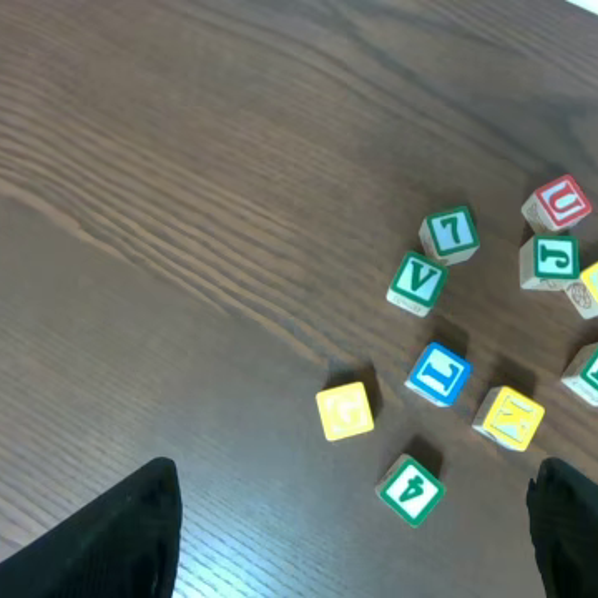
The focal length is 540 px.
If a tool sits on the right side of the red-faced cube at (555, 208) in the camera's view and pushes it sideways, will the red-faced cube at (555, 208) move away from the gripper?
No
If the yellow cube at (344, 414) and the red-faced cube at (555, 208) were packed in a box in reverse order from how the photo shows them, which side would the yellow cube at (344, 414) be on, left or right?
Right
